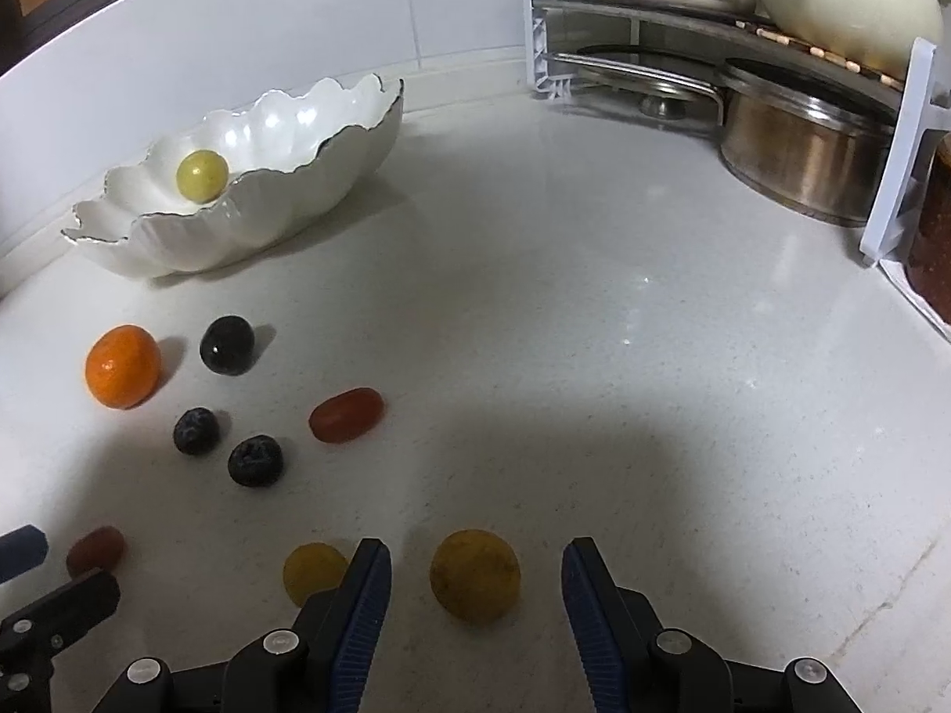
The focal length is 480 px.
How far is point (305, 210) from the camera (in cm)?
25.7
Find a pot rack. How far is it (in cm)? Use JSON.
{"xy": [710, 45], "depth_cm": 40.3}
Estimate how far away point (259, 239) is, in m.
0.26
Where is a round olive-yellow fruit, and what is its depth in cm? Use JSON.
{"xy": [475, 572], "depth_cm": 12.9}
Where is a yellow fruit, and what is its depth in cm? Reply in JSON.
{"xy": [201, 173], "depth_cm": 31.7}
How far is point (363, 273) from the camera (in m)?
0.25
